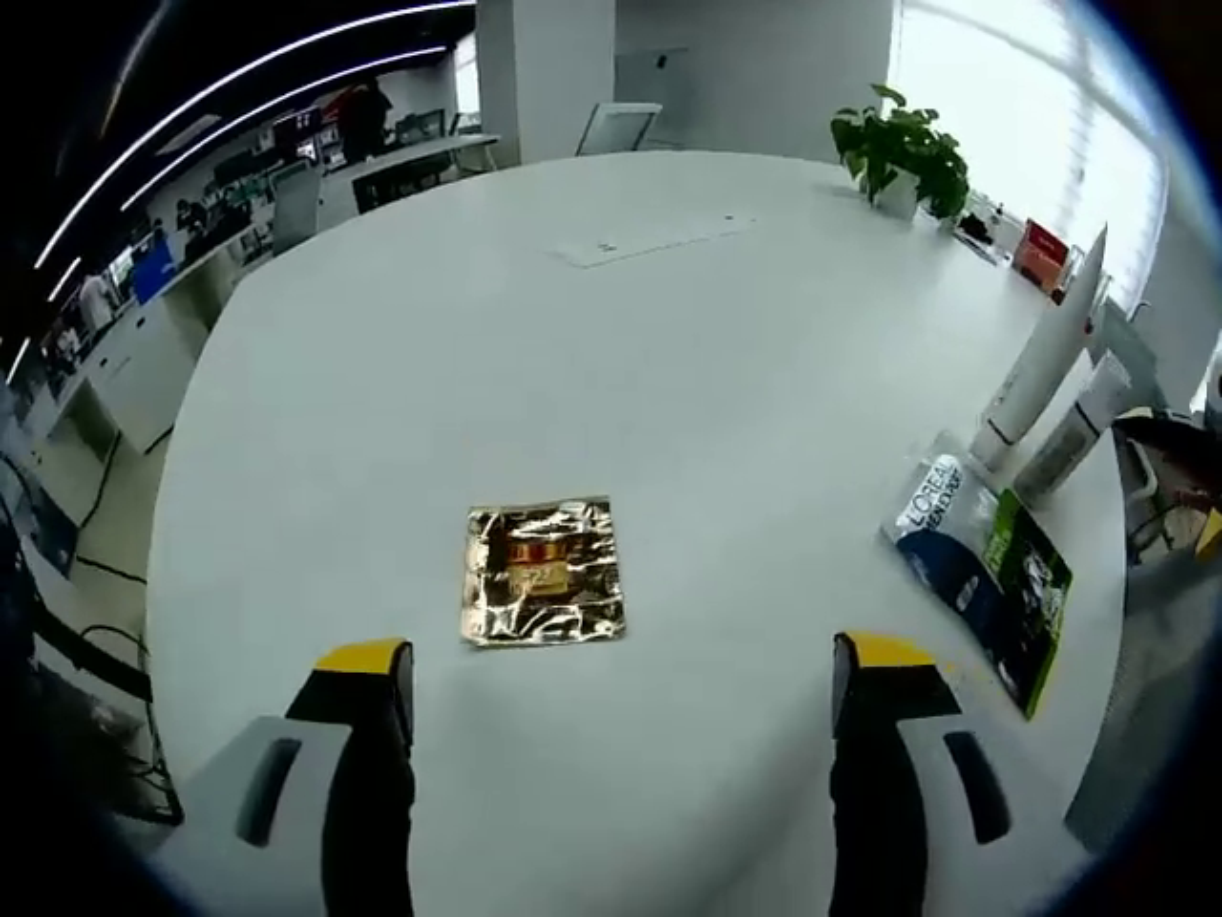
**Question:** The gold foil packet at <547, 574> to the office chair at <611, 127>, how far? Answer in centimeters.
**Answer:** 117.5

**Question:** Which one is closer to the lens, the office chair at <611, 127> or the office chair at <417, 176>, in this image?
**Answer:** office chair at <611, 127>

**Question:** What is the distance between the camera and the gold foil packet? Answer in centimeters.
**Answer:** 15.8

